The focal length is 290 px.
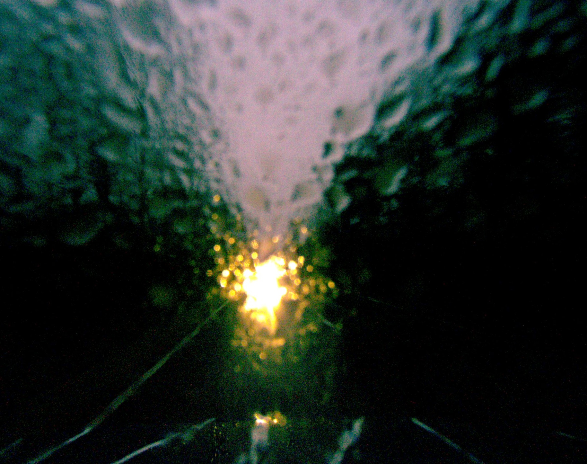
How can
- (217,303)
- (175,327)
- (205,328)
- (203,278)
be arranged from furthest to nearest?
(203,278) > (217,303) > (175,327) > (205,328)

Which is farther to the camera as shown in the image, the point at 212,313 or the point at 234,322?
the point at 212,313

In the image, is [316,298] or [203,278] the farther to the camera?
[203,278]

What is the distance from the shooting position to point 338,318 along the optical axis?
913 centimetres

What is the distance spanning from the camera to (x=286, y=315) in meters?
9.51

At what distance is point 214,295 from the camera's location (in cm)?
1773

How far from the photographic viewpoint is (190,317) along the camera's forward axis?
1003 cm

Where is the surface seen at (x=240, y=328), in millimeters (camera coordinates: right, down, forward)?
(-1390, 2562, 7481)

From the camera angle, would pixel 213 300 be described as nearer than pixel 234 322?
No

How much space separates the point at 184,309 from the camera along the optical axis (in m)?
11.7

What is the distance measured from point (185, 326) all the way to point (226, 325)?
128cm

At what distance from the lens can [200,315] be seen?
1012cm

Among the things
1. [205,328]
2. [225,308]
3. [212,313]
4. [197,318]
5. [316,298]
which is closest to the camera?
[205,328]

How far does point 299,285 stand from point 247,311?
14458 millimetres

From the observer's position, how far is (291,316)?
30.6 ft

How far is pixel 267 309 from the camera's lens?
10.9 meters

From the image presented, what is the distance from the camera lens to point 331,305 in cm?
1213

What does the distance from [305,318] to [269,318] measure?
1.14m

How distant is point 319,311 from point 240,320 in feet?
10.0

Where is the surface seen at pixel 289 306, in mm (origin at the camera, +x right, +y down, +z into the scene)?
(-141, 3009, 11667)

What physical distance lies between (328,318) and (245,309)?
3493 millimetres

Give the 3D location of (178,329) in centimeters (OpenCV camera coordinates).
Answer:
(-332, 279, 796)

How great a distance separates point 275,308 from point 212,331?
3.99m
